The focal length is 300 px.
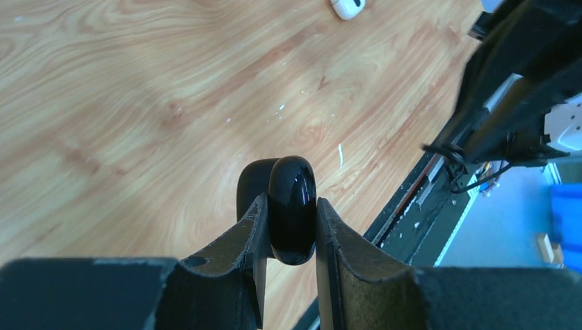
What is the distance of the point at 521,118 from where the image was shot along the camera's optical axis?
19.2 cm

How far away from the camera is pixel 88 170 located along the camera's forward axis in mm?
260

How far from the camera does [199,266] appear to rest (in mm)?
70

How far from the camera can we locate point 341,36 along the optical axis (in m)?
0.423

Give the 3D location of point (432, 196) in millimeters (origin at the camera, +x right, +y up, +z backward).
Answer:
(246, -55, -515)

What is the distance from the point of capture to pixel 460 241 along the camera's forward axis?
1.806 feet

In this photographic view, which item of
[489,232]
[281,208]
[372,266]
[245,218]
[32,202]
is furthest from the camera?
[489,232]

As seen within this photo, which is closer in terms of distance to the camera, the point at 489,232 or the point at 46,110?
the point at 46,110

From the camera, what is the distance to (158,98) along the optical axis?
0.293m

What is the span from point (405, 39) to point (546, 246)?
0.655 meters

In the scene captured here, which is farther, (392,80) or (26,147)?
(392,80)

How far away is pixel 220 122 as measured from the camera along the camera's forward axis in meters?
0.324

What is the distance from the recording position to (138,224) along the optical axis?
27.7 centimetres

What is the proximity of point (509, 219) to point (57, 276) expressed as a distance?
0.822m

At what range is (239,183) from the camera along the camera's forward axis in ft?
0.539

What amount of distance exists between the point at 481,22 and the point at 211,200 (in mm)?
280

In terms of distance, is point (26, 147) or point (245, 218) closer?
point (245, 218)

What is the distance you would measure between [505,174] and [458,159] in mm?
554

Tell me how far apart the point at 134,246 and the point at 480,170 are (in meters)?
0.623

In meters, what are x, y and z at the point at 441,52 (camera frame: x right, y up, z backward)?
(0.281, 0.210, -0.555)

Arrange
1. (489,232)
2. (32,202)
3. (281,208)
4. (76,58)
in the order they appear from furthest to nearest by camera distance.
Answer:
(489,232), (76,58), (32,202), (281,208)

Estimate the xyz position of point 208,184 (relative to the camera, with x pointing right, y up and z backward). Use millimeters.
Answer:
(-85, -21, -314)

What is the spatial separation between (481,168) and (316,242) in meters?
0.598
